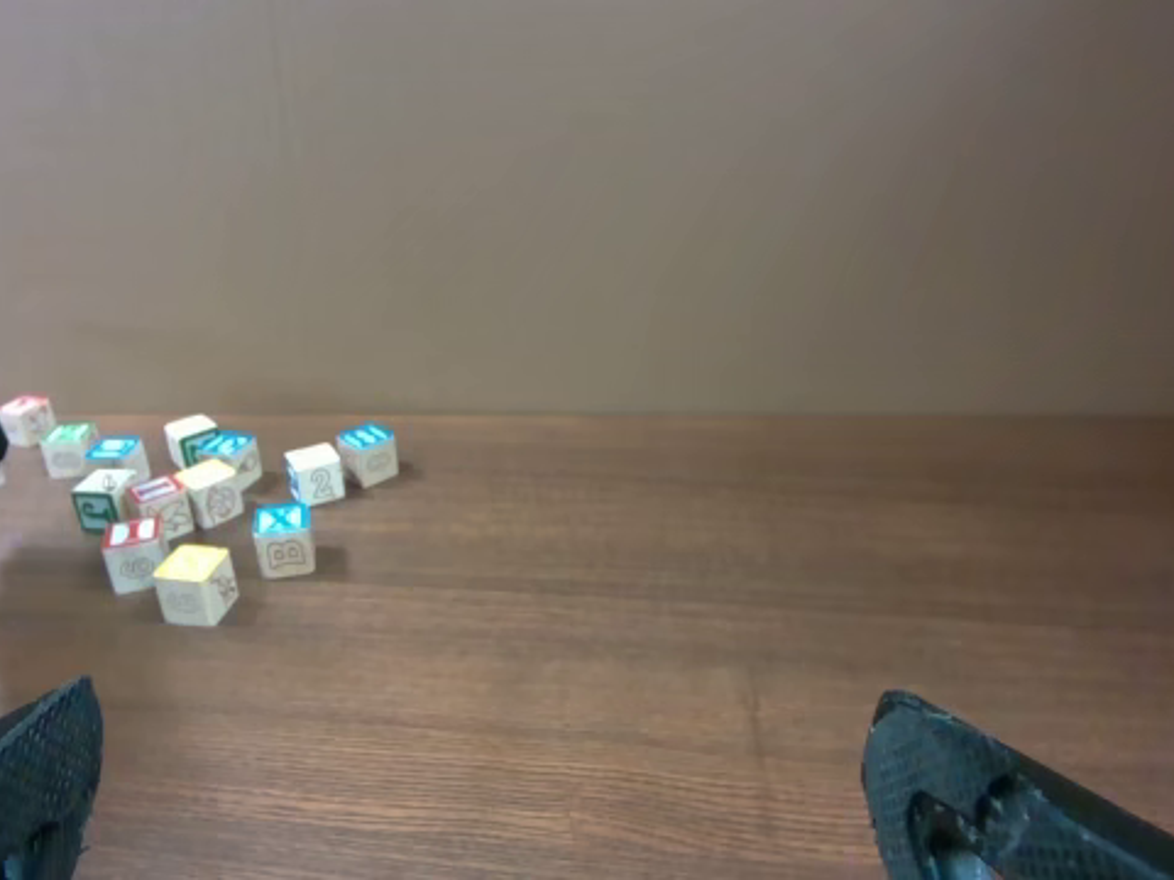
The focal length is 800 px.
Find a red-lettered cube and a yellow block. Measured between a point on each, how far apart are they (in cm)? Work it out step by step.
Red-lettered cube: pixel (135, 548), depth ≈ 43.2 cm
Yellow block: pixel (194, 561), depth ≈ 41.0 cm
Gap in the image plane ≈ 4.0 cm
Depth gap = 43.2 − 41.0 = 2.2 cm
Distance = √(gap in the image plane² + depth gap²) = √(4.0² + 2.2²) = 4.6 cm
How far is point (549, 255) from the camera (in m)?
0.575
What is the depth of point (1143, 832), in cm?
6.2
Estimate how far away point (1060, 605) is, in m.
0.386
